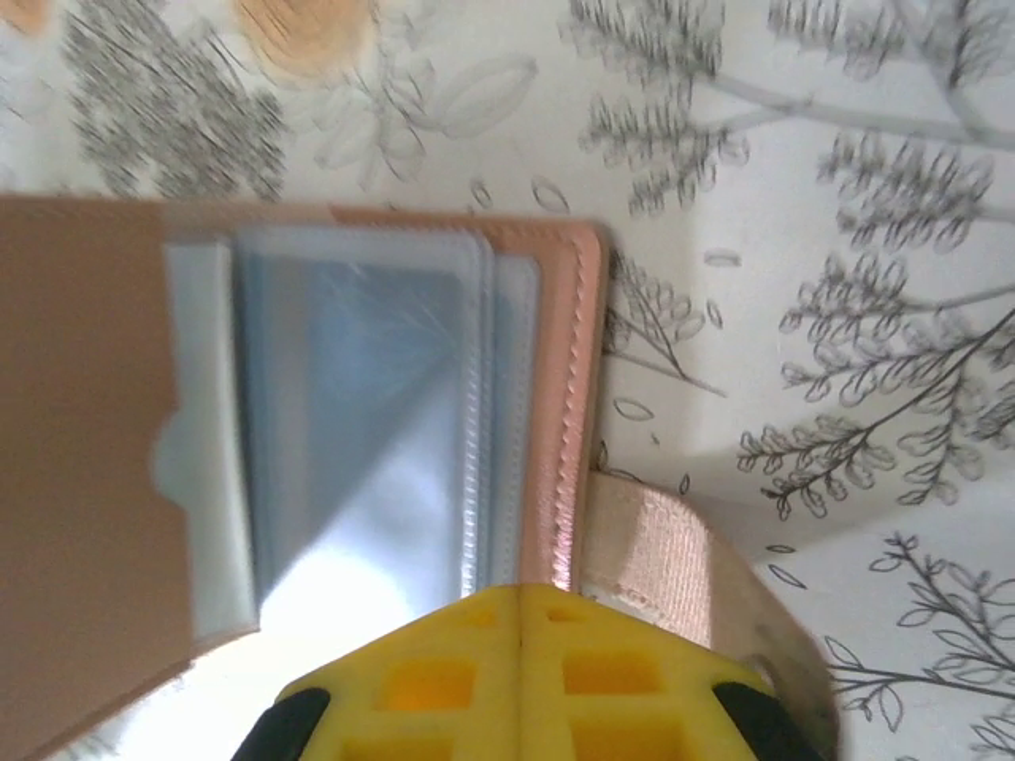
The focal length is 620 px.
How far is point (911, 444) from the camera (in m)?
0.082
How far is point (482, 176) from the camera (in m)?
0.106
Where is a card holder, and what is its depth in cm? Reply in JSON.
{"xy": [368, 340], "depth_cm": 11.4}
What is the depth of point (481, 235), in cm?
10.4
